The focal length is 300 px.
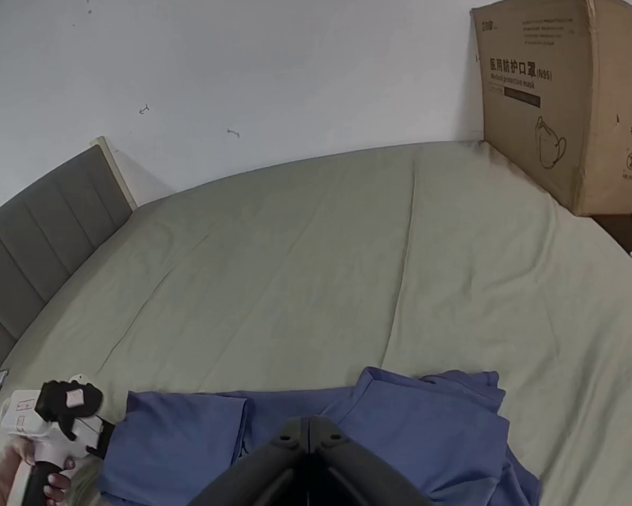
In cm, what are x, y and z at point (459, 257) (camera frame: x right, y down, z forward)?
(23.5, 0.3, 46.2)

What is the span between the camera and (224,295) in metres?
0.509

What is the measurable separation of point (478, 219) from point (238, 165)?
0.916m

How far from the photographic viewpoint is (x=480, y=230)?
0.515 meters

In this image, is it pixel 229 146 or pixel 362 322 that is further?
pixel 229 146

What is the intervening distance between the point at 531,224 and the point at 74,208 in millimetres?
1380

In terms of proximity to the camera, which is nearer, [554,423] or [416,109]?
[554,423]

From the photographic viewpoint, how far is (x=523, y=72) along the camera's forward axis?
0.599 meters

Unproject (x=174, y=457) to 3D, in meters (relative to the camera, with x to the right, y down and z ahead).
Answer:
(-0.153, 0.215, 0.250)

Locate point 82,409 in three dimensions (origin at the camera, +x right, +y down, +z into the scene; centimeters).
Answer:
(-24.5, 15.4, 22.3)

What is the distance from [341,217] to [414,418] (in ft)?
1.514

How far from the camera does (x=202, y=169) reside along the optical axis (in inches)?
46.08

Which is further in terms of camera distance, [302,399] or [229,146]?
[229,146]

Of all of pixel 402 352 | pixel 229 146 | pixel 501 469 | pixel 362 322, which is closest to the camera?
pixel 501 469

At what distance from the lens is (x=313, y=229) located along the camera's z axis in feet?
2.085

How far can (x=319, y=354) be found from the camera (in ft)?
1.198

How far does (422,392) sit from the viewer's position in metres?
0.274

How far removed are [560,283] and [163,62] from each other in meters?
1.331

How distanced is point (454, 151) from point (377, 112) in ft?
0.992

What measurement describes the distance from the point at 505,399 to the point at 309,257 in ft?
1.278

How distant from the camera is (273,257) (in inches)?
22.69

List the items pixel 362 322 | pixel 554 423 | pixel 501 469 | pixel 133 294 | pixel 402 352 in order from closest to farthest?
pixel 501 469 → pixel 554 423 → pixel 402 352 → pixel 362 322 → pixel 133 294

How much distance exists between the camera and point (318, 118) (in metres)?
1.037
